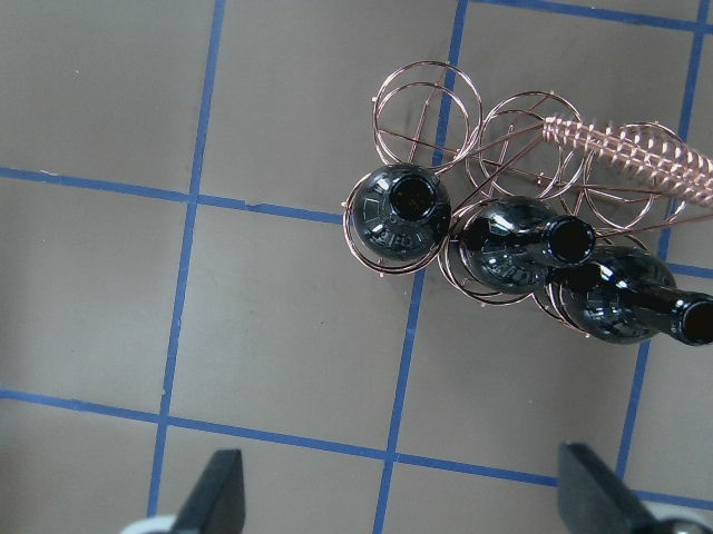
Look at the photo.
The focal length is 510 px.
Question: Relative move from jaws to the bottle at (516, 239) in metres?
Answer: 0.089 meters to the right, then 0.060 meters up, then 0.177 meters forward

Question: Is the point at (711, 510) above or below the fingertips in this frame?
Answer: below

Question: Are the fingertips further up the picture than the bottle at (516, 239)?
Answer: no

